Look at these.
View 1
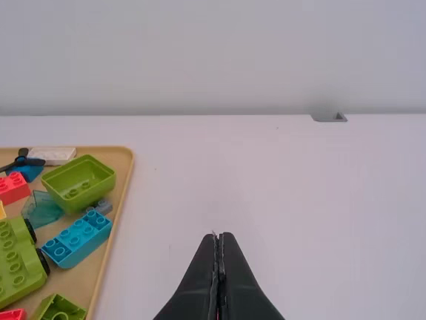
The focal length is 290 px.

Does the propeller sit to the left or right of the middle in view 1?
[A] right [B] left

[B]

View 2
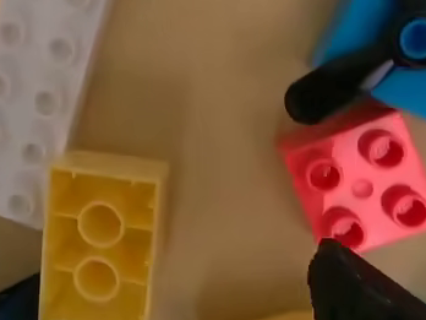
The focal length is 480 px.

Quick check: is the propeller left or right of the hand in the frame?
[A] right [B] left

[A]

